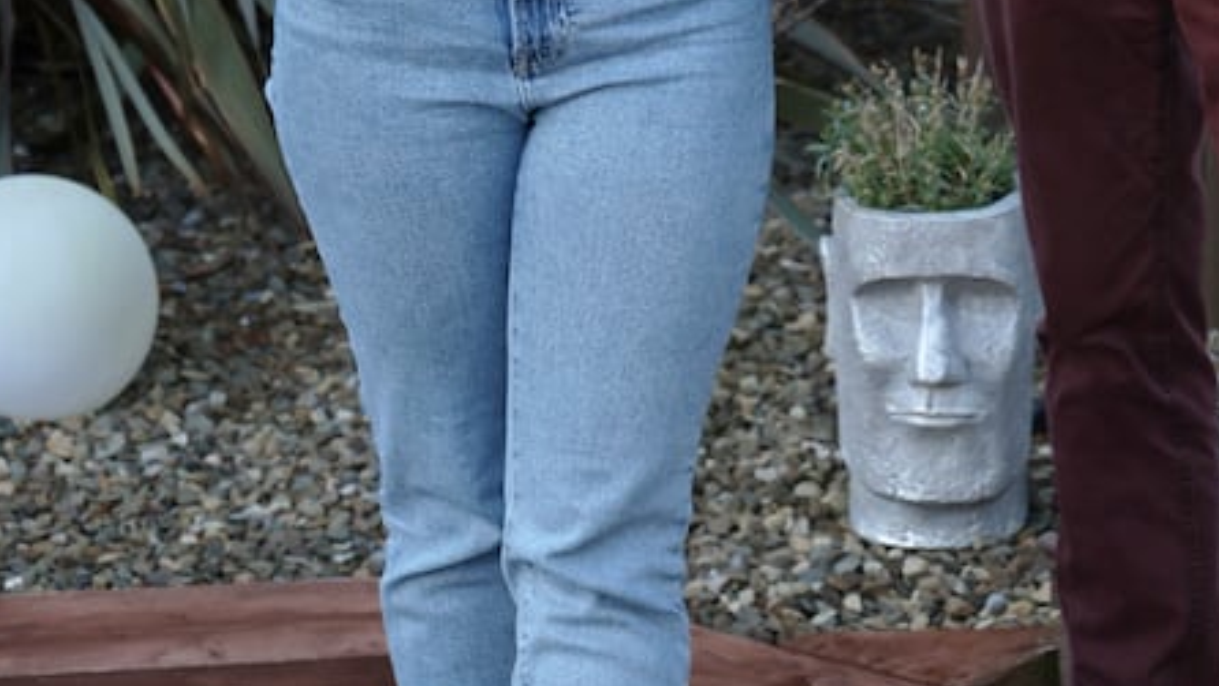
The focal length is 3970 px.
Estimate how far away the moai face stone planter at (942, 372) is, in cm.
380.1
